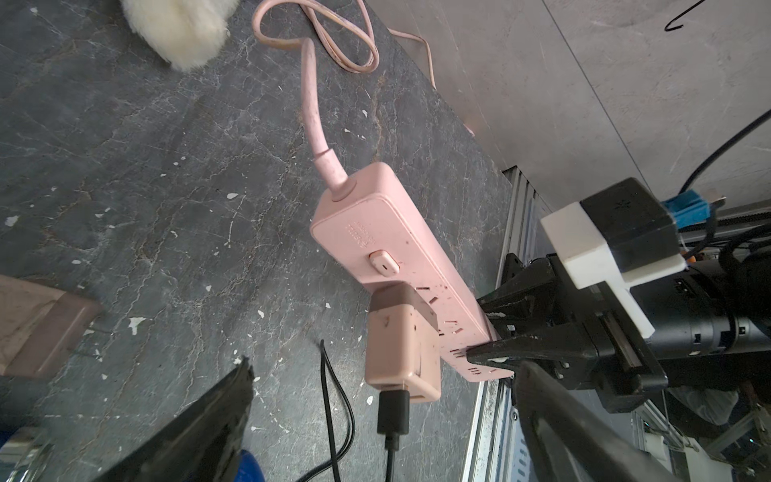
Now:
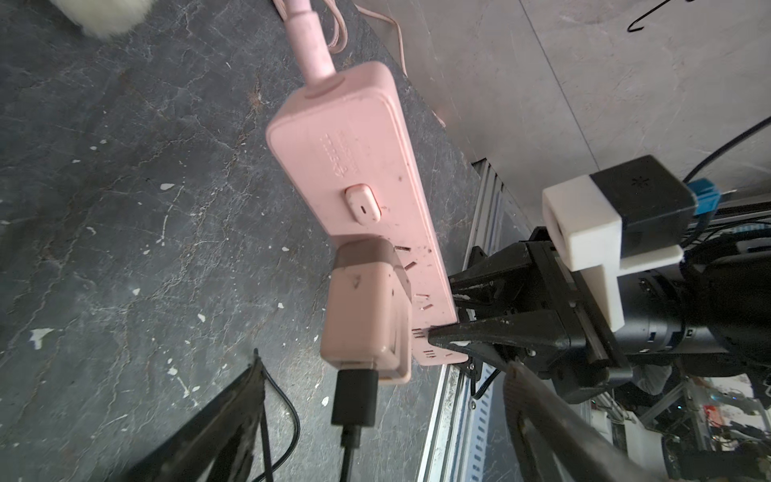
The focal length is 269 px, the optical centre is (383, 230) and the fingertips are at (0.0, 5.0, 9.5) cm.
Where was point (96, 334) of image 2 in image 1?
[178, 324]
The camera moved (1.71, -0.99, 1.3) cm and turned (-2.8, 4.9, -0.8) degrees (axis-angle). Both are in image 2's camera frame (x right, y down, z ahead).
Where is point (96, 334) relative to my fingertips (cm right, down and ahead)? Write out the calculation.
Match in image 1: (178, 324)
Lens distortion: small
With the camera's turn undone = (178, 324) rotated by (2.8, -4.9, 0.8) degrees = (142, 313)
Shift in x = 142 - 96 = 46 px
Pixels from centre = 142 - 383 = -241 px
Depth = (focal length * move right - pixels from centre * move ahead) / shift = (269 * 1.71 - (-241) * 1.3) / 46 = (459.99 - (-313.3)) / 46 = 773.29 / 46 = 16.8 cm
Right of the camera ≈ -18.0 cm
Down from the camera ≈ 6.1 cm
Offset = (right, down, depth) - fingertips = (-18.0, 6.1, 16.8) - (0.0, 5.0, 9.5) = (-18.0, 1.1, 7.3) cm
Is that point where the fingertips would close? no
